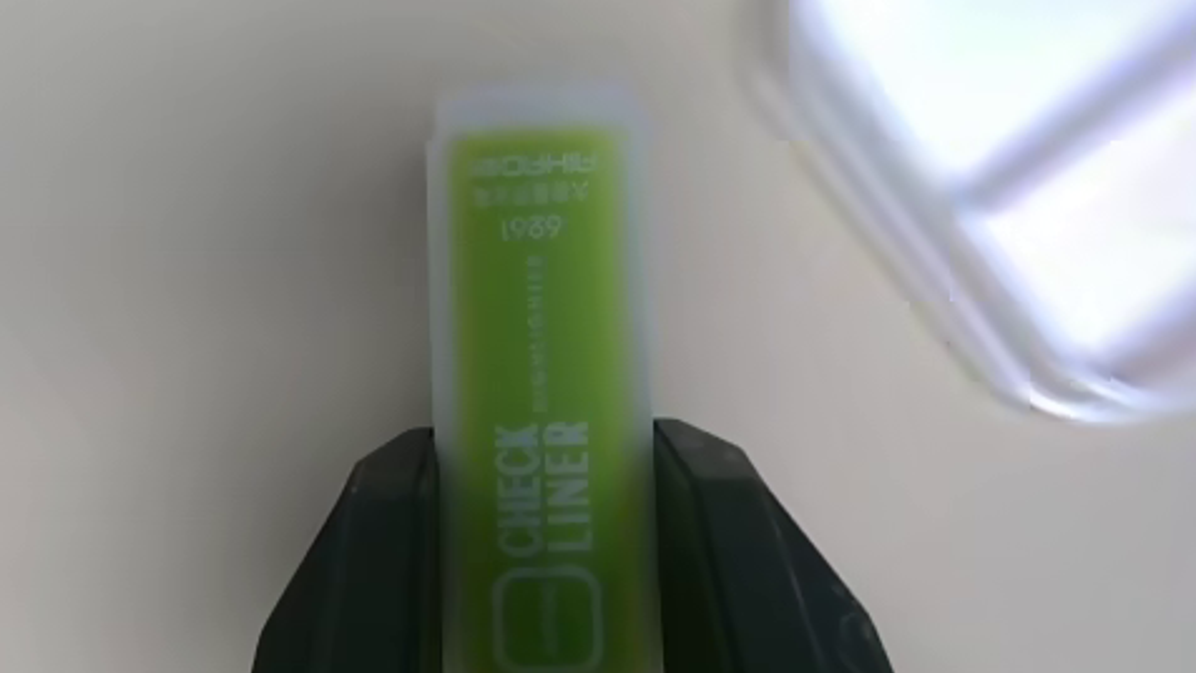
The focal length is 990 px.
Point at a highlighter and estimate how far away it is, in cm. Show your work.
Pixel: (533, 372)
Opposite edges: (442, 480), (653, 465)
Span in pixels = sqrt((653 - 442)**2 + (480 - 465)**2) = 212 px
Physical span ~ 2.4 cm
Distance from the camera = focal length * physical span / span in pixels = 990 * 2.4 / 212 = 11.2 cm
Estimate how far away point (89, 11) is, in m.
0.163
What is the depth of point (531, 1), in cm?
16.3
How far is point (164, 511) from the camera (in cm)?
15.9
